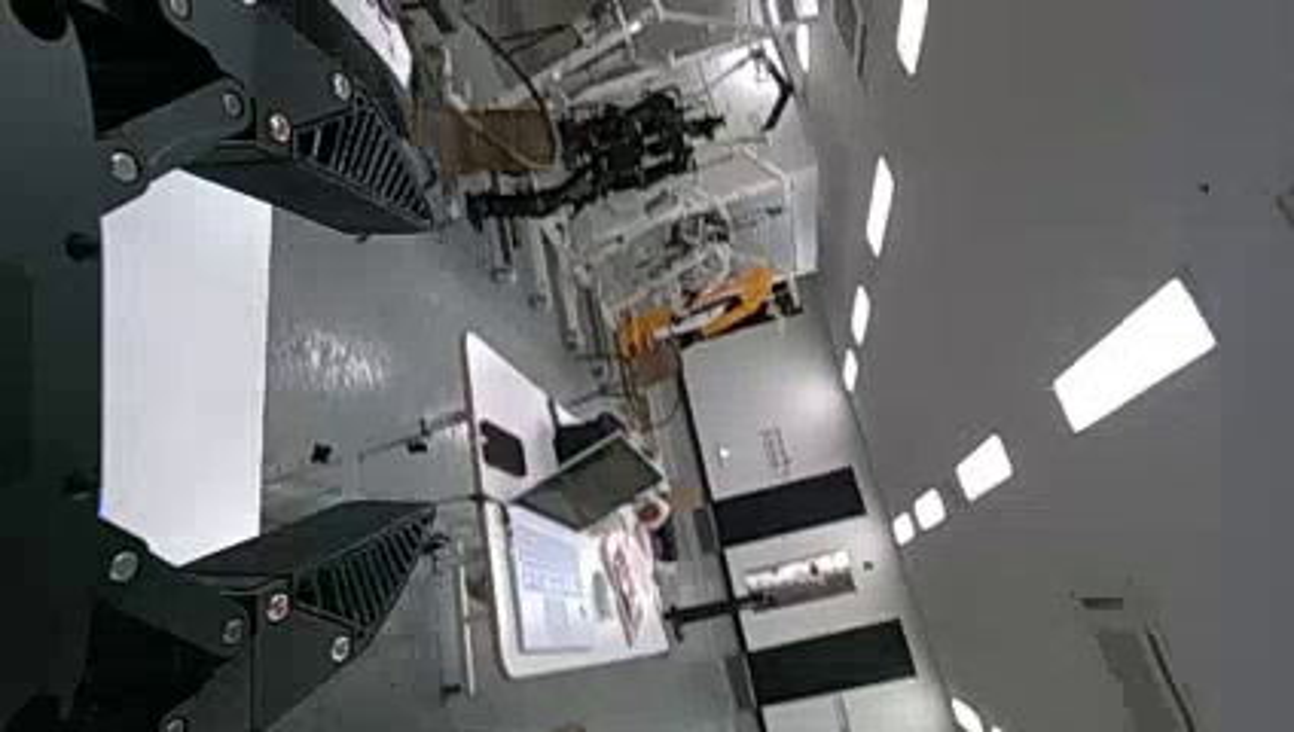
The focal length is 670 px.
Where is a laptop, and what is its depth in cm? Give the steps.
Pixel: (553, 608)
Edge pixels: (545, 519), (561, 652)
Span in pixels = sqrt((561 - 545)^2 + (652 - 519)^2) = 134 px
Physical span: about 24.1 cm
Depth = focal length * physical span / span in pixels = 670 * 24.1 / 134 = 120.5 cm
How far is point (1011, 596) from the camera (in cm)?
514.5
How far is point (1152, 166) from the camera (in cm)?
237.3
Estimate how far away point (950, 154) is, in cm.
409.1
